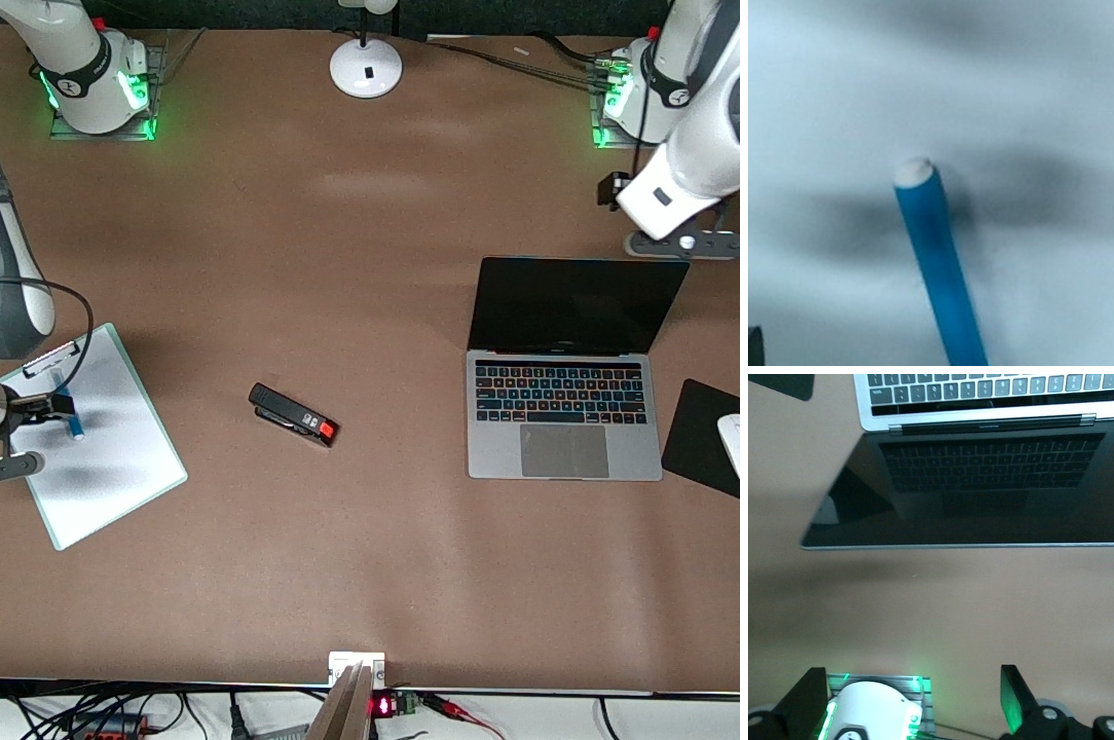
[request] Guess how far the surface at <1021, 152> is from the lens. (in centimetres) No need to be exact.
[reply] Depth: 25 centimetres.
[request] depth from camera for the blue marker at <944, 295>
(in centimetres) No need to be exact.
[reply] Roughly 26 centimetres from the viewpoint.
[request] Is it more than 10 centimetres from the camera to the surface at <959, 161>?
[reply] yes
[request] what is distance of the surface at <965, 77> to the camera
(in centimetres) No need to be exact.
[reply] It's about 24 centimetres away.
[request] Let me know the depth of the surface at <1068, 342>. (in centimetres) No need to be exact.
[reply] That's 28 centimetres.
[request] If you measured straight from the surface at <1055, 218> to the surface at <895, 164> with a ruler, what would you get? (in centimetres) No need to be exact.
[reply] I get 7 centimetres.
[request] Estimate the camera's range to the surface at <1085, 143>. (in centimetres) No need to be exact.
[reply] Somewhere near 24 centimetres.
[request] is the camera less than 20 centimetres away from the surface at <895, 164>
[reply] no
